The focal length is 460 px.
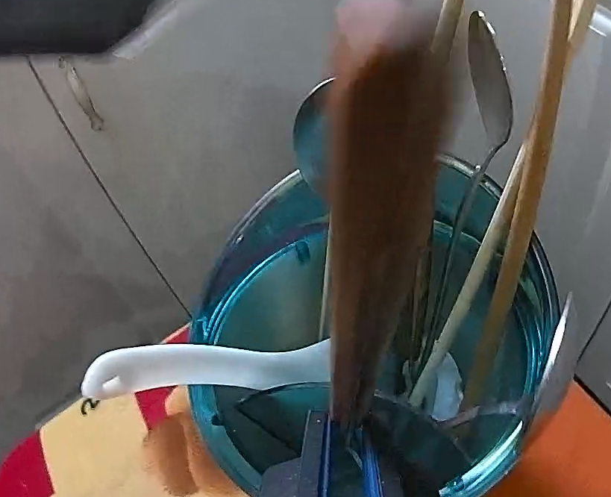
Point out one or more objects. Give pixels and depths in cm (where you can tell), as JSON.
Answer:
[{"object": "metal spoon", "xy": [486, 78], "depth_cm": 12.4}, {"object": "white ceramic spoon", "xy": [200, 363], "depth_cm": 13.1}, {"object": "blue see-through holder", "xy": [244, 452]}]

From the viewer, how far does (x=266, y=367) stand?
15.2 cm

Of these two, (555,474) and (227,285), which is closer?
(227,285)

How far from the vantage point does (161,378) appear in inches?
4.61

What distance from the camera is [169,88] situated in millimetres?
533

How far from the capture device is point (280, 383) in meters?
0.154

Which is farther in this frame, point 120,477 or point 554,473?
point 120,477

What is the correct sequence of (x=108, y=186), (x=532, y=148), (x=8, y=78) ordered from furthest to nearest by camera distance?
1. (x=108, y=186)
2. (x=8, y=78)
3. (x=532, y=148)

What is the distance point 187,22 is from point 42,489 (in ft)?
1.630

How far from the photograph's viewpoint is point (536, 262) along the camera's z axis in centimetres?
13.0

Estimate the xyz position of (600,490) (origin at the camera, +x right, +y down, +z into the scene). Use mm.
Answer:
(154, 122, 179)

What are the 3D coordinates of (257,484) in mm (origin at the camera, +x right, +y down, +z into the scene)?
(-15, 68, 120)

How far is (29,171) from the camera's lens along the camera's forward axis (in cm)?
48.7

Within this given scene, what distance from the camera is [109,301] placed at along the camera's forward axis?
66.9 centimetres

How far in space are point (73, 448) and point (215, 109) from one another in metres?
0.454

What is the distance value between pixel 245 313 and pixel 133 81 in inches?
17.41

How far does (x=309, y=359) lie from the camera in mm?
161

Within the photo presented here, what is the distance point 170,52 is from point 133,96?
68mm
